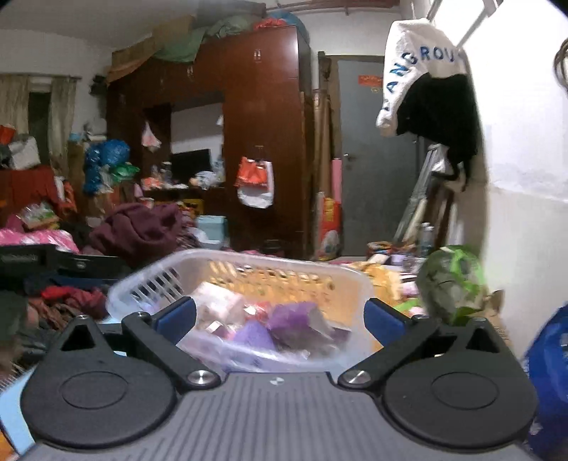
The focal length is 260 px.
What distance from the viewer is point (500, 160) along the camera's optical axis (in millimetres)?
714

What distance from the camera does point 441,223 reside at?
4.315ft

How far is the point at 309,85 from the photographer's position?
2403 mm

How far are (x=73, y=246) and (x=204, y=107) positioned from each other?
230.9 centimetres

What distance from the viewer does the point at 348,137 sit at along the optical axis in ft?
8.00

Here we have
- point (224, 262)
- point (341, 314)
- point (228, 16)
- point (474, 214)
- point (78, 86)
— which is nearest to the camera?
point (341, 314)

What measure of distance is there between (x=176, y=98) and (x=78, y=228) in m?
1.79

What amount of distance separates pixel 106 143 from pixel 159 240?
2.63m

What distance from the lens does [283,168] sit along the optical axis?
2.38 m

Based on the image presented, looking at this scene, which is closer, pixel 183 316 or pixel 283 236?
pixel 183 316

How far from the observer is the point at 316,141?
8.324 ft

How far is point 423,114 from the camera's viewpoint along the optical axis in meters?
0.92

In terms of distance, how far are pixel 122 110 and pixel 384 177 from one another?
10.876ft

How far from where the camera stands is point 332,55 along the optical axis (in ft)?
7.88

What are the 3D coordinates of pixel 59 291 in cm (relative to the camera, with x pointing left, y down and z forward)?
(93.9, 23.8, 79.9)

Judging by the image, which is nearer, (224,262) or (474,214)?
(224,262)

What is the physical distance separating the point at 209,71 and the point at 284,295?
272.1 cm

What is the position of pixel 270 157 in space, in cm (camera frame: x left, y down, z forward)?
(11.1, -72.2, 238.6)

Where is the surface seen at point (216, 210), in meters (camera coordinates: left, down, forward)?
(0.697, -0.258, 2.724)

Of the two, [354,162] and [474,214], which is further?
[354,162]

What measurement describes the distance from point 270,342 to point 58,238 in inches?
70.80

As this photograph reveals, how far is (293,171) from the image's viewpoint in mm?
2362

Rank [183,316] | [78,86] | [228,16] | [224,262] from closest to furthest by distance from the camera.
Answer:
1. [183,316]
2. [224,262]
3. [228,16]
4. [78,86]
